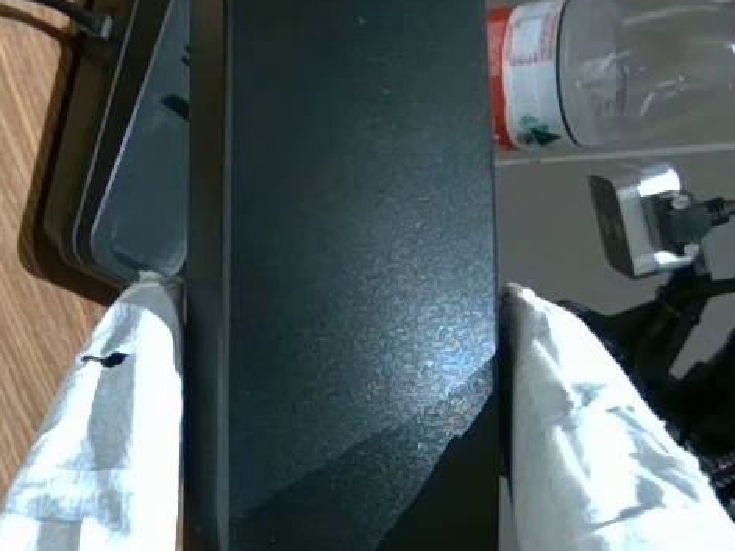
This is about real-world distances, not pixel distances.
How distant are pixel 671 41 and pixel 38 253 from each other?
26.7 cm

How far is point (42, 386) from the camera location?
348 mm

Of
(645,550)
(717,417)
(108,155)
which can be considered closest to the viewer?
(645,550)

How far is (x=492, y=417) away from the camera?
0.100 metres

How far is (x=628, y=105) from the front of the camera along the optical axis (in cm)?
45.1

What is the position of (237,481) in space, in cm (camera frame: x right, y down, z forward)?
(-1.2, 1.9, 9.3)

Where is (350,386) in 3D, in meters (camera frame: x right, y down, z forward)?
(-0.002, 0.011, 0.097)

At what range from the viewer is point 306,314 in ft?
0.319

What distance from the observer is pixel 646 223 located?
15.98 inches

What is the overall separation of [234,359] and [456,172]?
0.029m

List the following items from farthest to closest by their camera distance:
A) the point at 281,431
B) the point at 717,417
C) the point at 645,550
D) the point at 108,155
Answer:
the point at 717,417, the point at 108,155, the point at 281,431, the point at 645,550

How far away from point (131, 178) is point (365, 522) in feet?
0.860

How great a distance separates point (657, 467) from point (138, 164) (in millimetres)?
281

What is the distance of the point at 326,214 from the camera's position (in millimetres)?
100

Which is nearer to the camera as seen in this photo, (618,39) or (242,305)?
(242,305)

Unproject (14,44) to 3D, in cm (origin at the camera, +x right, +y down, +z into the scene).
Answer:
(-11.8, -7.8, 33.7)

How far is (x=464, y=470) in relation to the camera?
0.323 ft

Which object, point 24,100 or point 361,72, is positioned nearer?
point 361,72

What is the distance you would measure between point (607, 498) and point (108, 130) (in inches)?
11.01

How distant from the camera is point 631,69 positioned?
44.4cm

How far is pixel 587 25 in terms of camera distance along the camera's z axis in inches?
17.55

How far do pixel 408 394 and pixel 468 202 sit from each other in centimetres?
2.0
